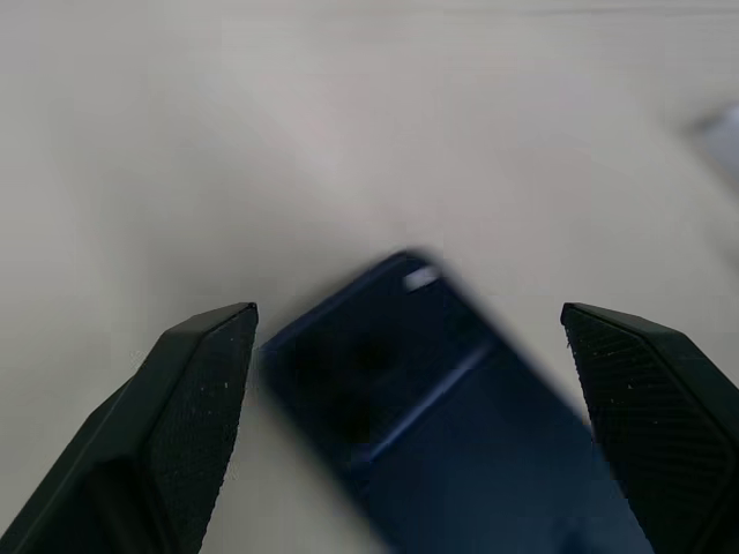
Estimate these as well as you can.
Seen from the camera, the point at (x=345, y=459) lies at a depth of 11.4 centimeters.
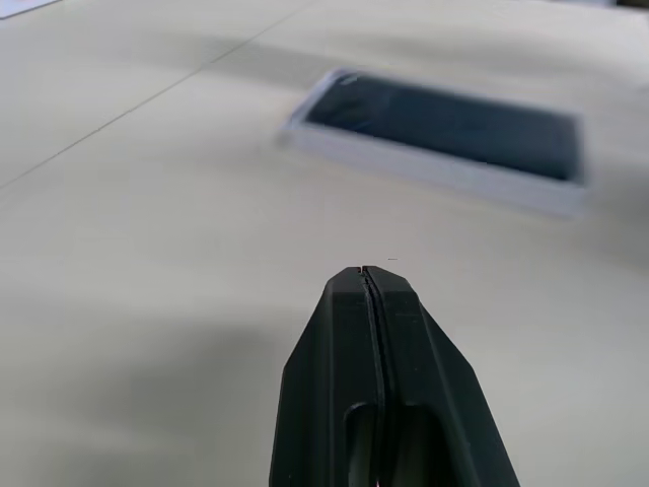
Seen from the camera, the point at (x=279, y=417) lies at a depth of 6.1 centimeters.
